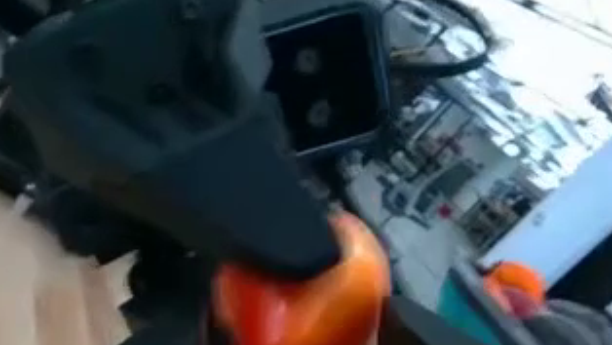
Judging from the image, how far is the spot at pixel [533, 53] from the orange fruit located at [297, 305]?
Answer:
Around 4735 millimeters.
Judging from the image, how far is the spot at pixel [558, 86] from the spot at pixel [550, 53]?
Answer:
Around 231 millimeters.
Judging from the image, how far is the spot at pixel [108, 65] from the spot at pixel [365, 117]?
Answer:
Around 107 millimeters.
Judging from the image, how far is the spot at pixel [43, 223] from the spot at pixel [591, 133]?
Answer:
Around 4222 millimeters.
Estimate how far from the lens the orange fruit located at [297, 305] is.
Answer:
Around 107 millimeters.
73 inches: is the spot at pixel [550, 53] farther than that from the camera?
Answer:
Yes.
